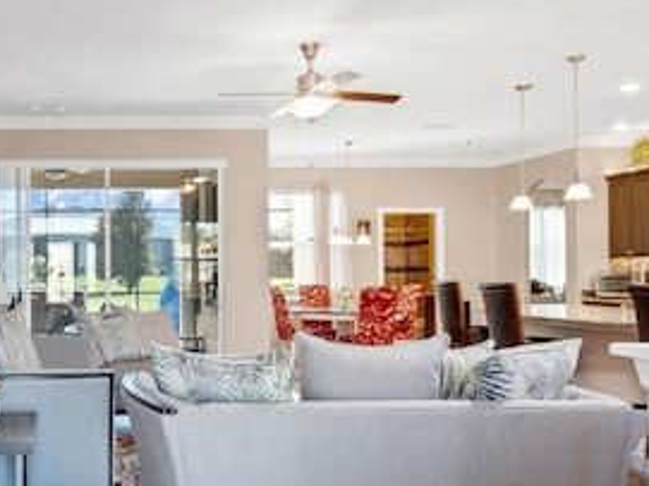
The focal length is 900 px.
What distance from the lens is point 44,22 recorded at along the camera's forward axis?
17.5 feet

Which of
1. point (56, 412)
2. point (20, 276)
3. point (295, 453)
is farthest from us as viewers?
point (20, 276)

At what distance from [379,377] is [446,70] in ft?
13.7

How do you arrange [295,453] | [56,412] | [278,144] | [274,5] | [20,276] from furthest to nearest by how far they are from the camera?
[278,144]
[20,276]
[274,5]
[56,412]
[295,453]

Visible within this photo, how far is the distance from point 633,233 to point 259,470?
26.1ft

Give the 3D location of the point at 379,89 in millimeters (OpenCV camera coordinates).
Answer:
(408, -1210, 7582)

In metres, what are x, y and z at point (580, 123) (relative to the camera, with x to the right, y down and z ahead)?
(2.45, -1.14, 9.56)

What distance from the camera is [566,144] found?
10.7 metres

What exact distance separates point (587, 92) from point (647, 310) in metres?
3.29

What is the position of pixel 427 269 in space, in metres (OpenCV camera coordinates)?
(1.36, 0.39, 12.76)

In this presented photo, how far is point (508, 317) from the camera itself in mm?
6611

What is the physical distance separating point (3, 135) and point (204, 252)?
7.26 feet

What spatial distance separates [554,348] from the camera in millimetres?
3518

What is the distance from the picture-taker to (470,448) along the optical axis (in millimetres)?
3148

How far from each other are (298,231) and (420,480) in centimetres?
931

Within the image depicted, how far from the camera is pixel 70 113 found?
8.12 meters

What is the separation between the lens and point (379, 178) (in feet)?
40.3

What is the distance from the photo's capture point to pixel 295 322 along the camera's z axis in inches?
388

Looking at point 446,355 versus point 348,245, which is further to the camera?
point 348,245

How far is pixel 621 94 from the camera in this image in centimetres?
819

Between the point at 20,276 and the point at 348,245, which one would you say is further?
the point at 348,245

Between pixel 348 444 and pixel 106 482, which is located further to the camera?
pixel 106 482

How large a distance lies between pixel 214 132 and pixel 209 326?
1.85 metres
